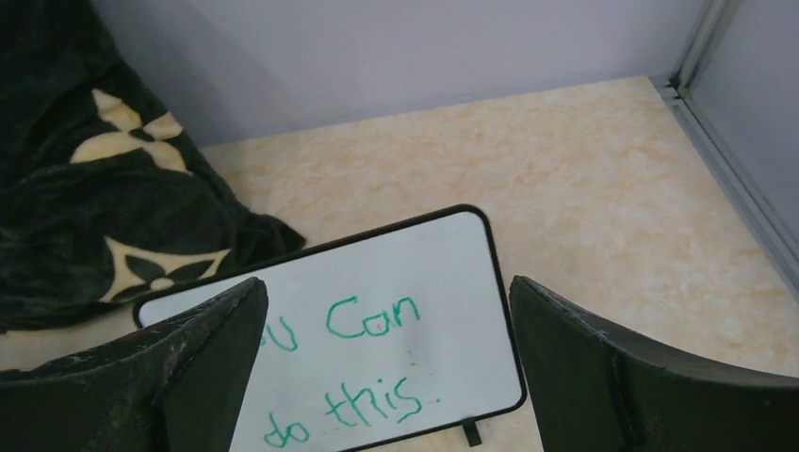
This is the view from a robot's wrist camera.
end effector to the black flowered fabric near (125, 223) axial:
225mm
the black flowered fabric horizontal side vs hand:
Left
